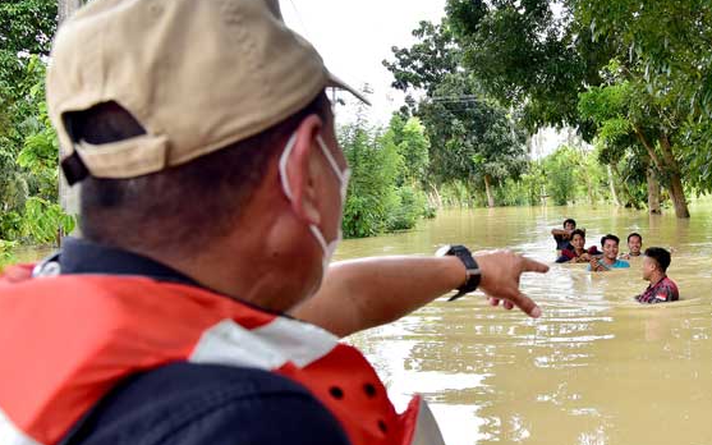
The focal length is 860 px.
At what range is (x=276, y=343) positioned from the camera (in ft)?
2.85

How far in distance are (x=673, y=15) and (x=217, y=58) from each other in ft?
33.2

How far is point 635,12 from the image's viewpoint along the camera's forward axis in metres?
10.1

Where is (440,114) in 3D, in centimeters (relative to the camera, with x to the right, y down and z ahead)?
(416, -530, 4211)

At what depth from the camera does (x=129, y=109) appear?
860mm

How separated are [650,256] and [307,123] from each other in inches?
329

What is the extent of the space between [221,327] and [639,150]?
25988 millimetres

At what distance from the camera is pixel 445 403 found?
18.0 feet

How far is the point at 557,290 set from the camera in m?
10.5

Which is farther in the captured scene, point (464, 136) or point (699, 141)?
point (464, 136)

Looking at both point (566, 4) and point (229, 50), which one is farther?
point (566, 4)

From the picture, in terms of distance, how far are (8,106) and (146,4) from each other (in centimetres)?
2155

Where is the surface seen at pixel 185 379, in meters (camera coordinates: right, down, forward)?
(-0.14, 0.13, 0.74)

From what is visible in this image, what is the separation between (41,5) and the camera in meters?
20.2

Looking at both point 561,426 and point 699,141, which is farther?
point 699,141

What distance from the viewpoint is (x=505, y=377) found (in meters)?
6.10

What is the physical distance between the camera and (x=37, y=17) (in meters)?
20.5

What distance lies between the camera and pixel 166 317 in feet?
2.58

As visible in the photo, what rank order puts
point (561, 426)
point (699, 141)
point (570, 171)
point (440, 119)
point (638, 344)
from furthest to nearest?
point (570, 171) > point (440, 119) > point (699, 141) > point (638, 344) > point (561, 426)

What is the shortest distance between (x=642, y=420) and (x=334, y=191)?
4284mm

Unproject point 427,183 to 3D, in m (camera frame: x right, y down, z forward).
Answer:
(4.27, -2.32, 50.94)

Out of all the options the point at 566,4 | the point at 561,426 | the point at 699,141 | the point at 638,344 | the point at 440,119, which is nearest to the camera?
the point at 561,426

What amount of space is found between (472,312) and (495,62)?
11.2 metres
